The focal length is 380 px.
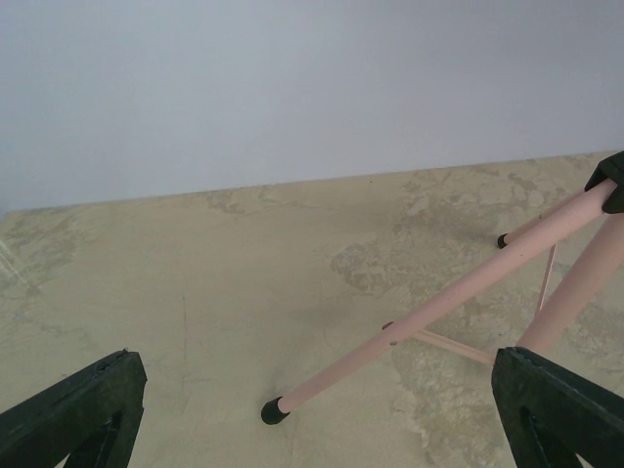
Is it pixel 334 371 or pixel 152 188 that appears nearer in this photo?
pixel 334 371

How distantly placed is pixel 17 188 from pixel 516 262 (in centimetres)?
61.7

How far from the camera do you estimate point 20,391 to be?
364mm

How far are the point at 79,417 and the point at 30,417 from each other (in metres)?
0.010

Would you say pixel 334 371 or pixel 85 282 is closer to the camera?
pixel 334 371

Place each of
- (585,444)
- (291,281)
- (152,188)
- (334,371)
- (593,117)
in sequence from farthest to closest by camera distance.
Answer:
(593,117)
(152,188)
(291,281)
(334,371)
(585,444)

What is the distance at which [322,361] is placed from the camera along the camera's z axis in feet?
1.262

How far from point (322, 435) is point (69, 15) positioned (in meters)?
0.488

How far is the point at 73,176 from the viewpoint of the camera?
20.80 inches

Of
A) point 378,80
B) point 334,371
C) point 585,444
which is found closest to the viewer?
point 585,444

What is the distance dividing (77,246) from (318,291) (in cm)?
32.4

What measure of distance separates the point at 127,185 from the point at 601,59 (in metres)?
0.697

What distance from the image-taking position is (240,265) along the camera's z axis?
475mm

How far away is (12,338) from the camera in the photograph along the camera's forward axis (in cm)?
40.4

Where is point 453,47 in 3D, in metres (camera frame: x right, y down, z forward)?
(0.181, -0.240, 0.487)

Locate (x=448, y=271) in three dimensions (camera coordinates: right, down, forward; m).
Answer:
(0.167, 0.046, 0.467)

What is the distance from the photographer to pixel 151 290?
0.448m

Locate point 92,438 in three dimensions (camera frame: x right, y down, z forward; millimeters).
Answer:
(-47, 44, 81)

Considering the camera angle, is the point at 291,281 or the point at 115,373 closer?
the point at 115,373

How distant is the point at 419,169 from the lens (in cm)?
61.8

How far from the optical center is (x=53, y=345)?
15.67 inches

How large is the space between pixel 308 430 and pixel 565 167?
0.581 meters

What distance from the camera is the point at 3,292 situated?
1.467 ft
